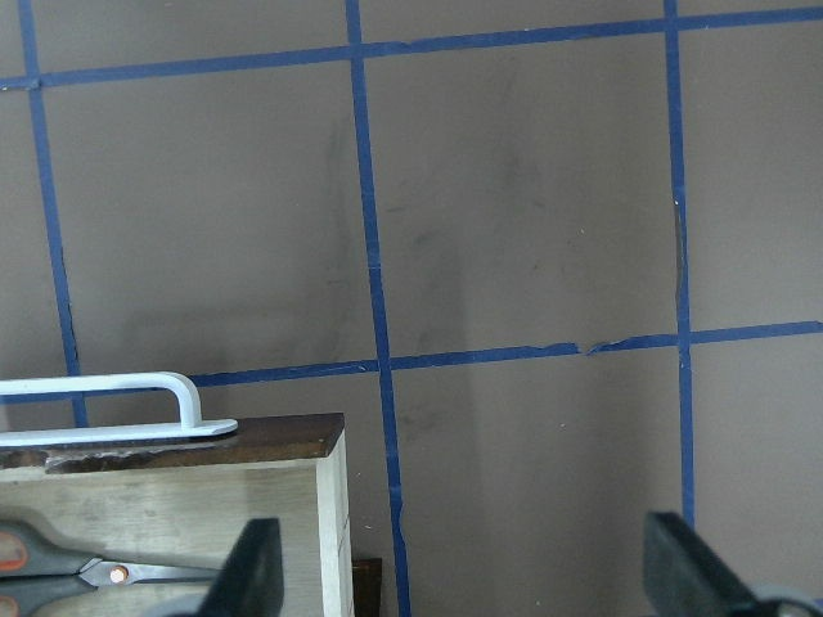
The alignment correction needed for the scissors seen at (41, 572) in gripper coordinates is 23.4 centimetres left and 11.6 centimetres down.
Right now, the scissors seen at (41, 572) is 31.9 centimetres from the gripper tips.
